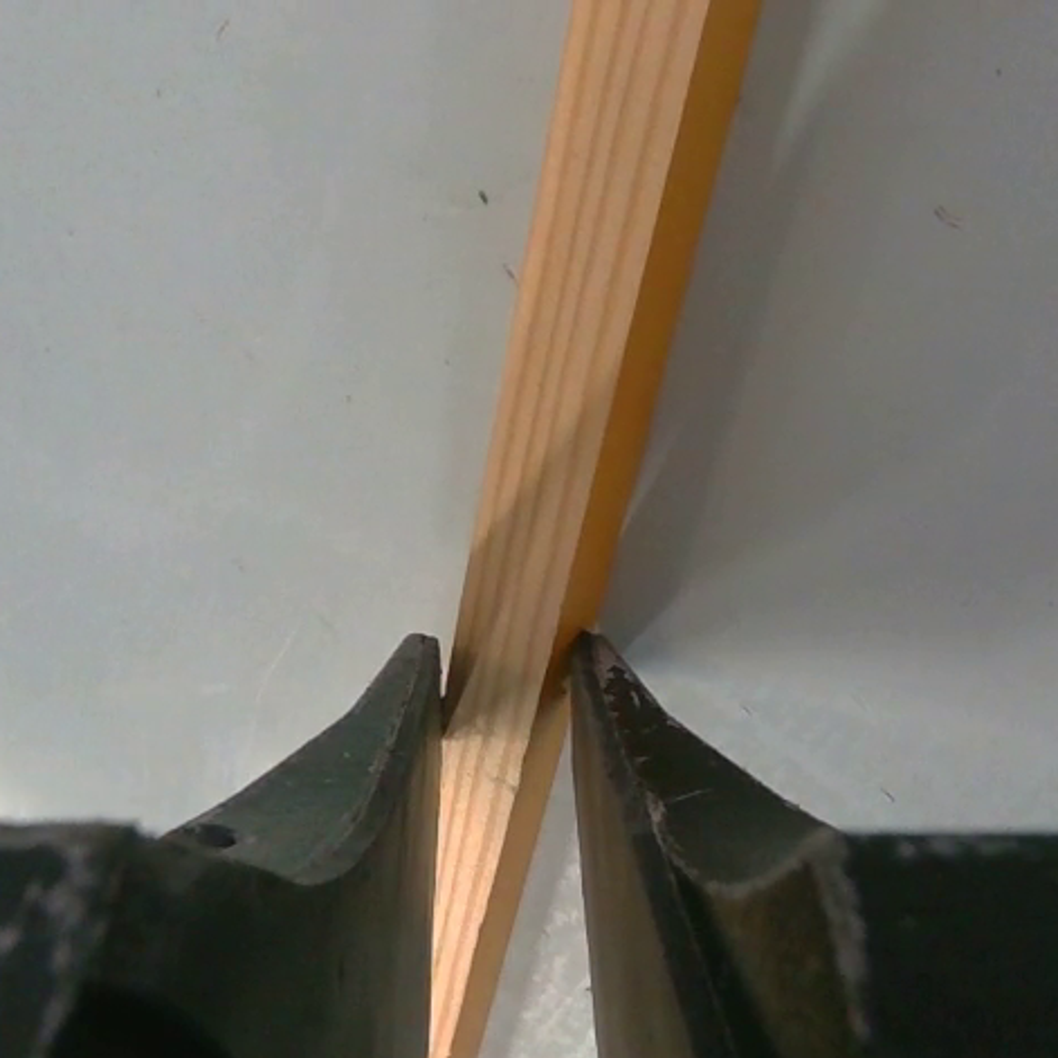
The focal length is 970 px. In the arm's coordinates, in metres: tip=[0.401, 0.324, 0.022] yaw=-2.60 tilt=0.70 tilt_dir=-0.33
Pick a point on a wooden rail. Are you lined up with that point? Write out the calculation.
Wooden rail: at (609, 268)
Going straight down, the gripper lands at: (510, 654)
Error right in the image ≈ 0.015 m
Error up in the image ≈ 0.058 m
Image right, in the arm's axes = (cos(yaw), sin(yaw)) = (cos(-2.60), sin(-2.60)) = (-0.857, -0.516)
Image up, in the arm's axes = (-sin(yaw), cos(yaw)) = (0.516, -0.857)
Move = error right × image right + error up × image up = 0.015 × (-0.857, -0.516) + 0.058 × (0.516, -0.857) = (0.017, -0.057) m
New position = tip + move = (0.401, 0.324) + (0.017, -0.057) = (0.418, 0.267) m
Distance to move = √(0.017² + (-0.057)²) = 0.059 m
Lined up (within 0.02 m)? 0.059 ≥ 0.02, so no
